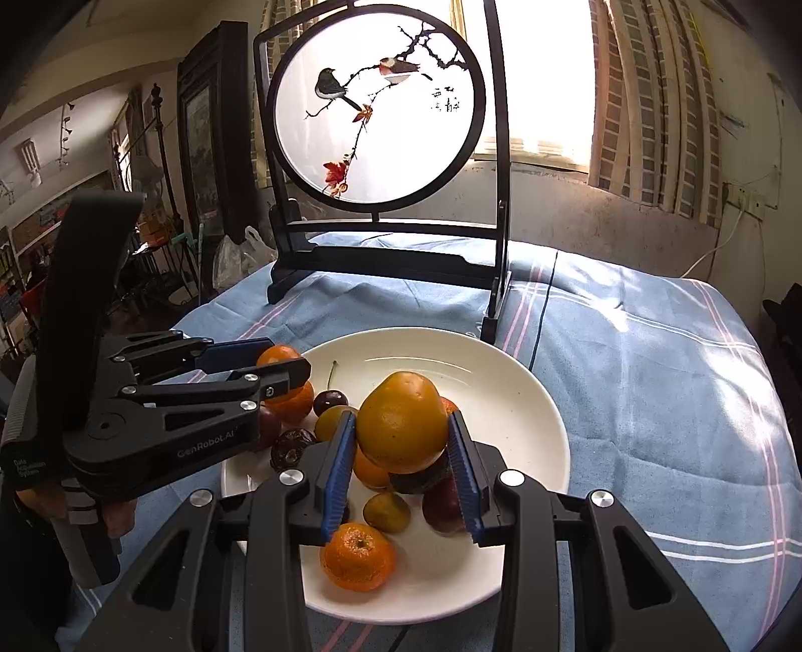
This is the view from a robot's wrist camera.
Who is nearer to the camera, the stemmed tangerine at column 357, row 557 or the larger yellow-orange fruit at column 403, row 423? Tell me briefly.
Answer:
That would be the larger yellow-orange fruit.
Verify: width of the larger yellow-orange fruit at column 403, row 423 > 1.8 cm? Reply YES or NO.
Answer:
YES
depth from camera for the yellow-green fruit at column 386, row 511
[centimetres] Tell me briefly.
Answer:
Approximately 16.5 cm.
Checking: how far is the larger yellow-orange fruit at column 403, row 423 from the stemmed tangerine at column 357, row 557? [centimetres] Tell me briefly.
Answer:
Estimated: 9.2 cm.
